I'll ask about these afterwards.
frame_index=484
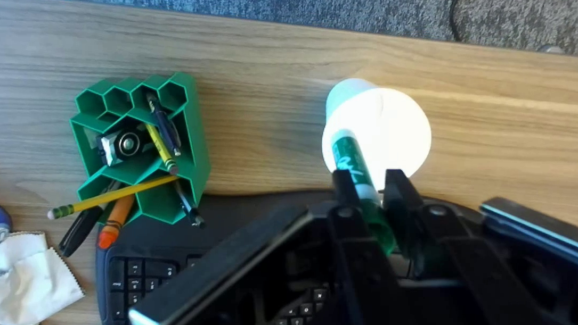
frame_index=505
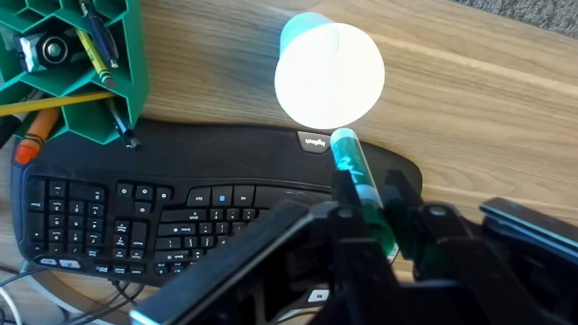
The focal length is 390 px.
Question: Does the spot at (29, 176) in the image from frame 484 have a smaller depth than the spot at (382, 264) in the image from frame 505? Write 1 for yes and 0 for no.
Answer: 0

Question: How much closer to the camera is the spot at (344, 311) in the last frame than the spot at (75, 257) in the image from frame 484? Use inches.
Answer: 15.8 in

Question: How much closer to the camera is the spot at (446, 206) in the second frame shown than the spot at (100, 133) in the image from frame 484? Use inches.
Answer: 8.9 in

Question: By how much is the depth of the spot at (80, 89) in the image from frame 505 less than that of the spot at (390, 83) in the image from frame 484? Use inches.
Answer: 3.1 in

